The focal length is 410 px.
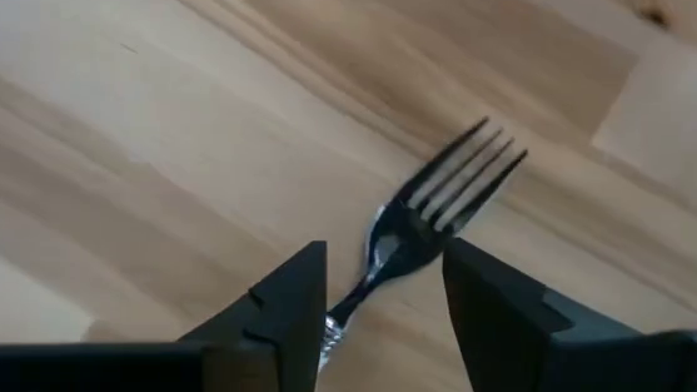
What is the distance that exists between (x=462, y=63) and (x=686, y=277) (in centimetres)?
10.2

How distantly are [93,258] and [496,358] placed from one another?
0.440ft

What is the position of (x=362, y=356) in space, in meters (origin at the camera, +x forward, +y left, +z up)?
(0.137, -0.005, -0.054)

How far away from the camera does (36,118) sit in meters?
0.143

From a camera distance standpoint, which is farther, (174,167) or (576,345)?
(174,167)

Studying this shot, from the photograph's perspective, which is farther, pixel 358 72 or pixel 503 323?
pixel 358 72

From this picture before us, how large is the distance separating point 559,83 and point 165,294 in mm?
153

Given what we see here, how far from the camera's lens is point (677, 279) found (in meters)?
0.133

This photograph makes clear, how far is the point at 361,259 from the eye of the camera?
0.138m

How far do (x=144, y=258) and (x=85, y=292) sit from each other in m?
0.024

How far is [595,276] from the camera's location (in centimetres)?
13.4

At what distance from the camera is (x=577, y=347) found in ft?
0.180

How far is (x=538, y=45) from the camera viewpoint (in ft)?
0.448

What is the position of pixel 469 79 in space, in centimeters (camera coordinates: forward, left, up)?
(13.7, -4.1, 4.0)

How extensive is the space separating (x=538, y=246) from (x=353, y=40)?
93 millimetres

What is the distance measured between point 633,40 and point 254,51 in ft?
0.424

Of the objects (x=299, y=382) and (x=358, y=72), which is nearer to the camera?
(x=299, y=382)

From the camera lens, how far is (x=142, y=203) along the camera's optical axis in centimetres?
14.1

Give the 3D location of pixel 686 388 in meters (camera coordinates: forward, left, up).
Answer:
(0.038, -0.032, -0.018)

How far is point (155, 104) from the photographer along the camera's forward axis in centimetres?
14.1

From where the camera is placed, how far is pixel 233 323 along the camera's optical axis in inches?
2.45
